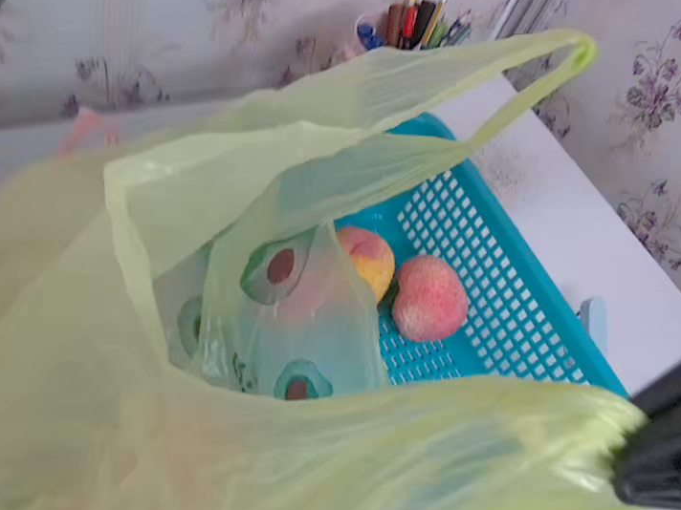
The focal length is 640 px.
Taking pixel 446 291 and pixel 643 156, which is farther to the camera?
pixel 643 156

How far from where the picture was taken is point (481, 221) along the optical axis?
0.560 m

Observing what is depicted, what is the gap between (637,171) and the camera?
0.830 m

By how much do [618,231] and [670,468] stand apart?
69.8 cm

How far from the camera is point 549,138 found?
0.825 m

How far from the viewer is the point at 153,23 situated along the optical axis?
0.598 m

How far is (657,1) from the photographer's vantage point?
75.5cm

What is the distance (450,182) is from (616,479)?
467 mm

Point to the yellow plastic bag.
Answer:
[64, 446]

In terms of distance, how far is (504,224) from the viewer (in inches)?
21.15

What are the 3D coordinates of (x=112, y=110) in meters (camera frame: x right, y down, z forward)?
(-0.211, -0.128, 0.638)

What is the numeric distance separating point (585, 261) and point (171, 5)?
493 millimetres

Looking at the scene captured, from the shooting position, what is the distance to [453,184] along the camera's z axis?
57.3 centimetres

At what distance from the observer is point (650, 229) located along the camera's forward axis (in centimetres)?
83.3

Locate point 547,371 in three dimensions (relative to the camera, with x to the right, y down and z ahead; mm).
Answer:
(172, 90, 514)

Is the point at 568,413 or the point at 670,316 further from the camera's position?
the point at 670,316

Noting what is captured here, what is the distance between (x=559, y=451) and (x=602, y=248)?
2.188ft

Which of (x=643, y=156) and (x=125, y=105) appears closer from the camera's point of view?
(x=125, y=105)
